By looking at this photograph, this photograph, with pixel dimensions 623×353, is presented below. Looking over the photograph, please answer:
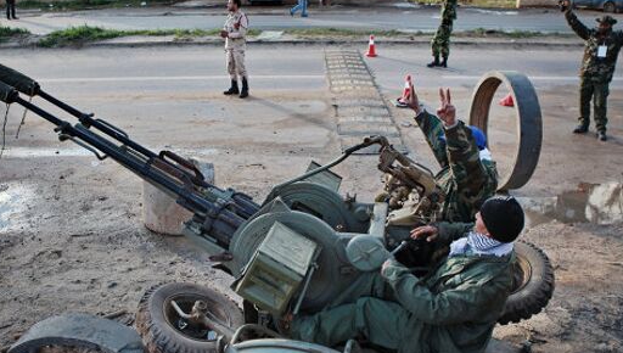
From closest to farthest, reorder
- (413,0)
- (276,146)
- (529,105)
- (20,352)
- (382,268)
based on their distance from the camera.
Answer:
(382,268) < (20,352) < (529,105) < (276,146) < (413,0)

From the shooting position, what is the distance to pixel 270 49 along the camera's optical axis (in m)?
16.7

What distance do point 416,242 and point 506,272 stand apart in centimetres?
90

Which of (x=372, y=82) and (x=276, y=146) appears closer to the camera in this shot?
(x=276, y=146)

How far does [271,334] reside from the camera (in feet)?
12.3

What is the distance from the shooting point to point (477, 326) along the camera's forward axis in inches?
135

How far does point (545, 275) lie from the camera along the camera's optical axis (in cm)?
478

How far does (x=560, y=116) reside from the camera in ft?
35.9

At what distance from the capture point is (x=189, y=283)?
5198 millimetres

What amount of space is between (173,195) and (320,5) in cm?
2627

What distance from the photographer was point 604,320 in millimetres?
5014

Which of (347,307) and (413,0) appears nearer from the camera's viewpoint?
(347,307)

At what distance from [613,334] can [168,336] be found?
3.28 meters

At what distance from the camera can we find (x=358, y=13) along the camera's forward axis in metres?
26.0

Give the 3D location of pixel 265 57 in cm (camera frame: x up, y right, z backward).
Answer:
(289, -111, -1552)

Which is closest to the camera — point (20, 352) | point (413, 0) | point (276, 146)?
point (20, 352)

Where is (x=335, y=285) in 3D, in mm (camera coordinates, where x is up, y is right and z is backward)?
(-612, 133, -3598)

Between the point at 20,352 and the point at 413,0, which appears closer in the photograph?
the point at 20,352

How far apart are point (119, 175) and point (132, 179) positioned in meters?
0.22

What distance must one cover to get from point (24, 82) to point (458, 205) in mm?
3117

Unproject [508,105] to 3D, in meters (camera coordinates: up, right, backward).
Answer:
(1.26, 3.47, -11.35)

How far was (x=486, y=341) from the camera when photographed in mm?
3501

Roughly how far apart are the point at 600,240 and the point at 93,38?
592 inches
